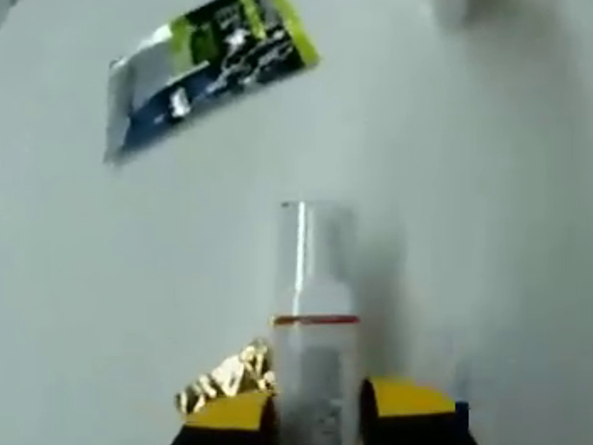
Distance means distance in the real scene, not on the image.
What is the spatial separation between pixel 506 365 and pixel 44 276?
0.297 m

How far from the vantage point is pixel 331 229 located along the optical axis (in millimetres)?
116

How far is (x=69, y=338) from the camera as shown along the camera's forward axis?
19.5cm

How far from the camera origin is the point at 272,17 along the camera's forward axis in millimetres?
229

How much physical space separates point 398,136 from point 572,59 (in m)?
0.137

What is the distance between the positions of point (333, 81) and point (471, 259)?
0.125 metres

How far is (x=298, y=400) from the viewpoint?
0.318ft

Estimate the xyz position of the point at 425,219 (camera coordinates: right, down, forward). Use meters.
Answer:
(0.060, -0.002, 0.160)

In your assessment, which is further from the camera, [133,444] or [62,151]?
[62,151]

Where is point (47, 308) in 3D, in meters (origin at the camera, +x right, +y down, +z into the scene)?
(-0.181, 0.062, 0.208)

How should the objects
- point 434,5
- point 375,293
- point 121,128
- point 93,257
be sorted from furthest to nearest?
point 121,128, point 93,257, point 434,5, point 375,293

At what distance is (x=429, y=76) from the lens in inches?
7.14

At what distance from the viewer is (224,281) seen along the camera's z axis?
17.7 centimetres

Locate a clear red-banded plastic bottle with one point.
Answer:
[314, 373]

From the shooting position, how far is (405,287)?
0.153 meters

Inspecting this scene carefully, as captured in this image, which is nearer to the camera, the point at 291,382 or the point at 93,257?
the point at 291,382

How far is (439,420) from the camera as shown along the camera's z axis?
0.075 meters

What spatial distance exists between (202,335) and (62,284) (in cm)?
12.3
